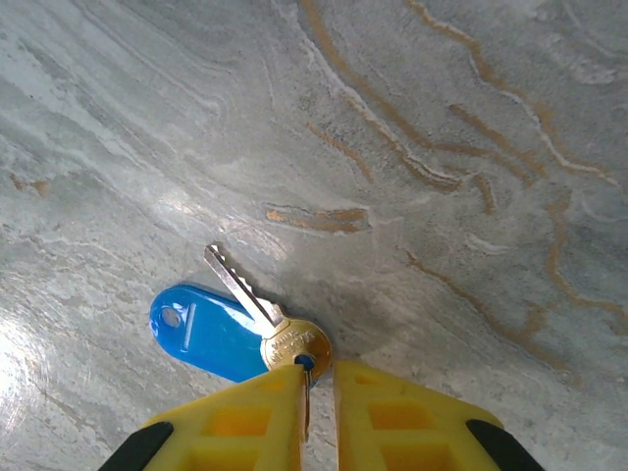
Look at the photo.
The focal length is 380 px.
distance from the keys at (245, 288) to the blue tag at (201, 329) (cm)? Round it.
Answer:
2
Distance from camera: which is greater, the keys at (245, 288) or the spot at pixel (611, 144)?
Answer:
keys at (245, 288)
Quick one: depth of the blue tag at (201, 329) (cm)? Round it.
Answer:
10
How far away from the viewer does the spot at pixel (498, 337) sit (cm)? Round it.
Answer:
9
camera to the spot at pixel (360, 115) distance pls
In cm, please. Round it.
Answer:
8
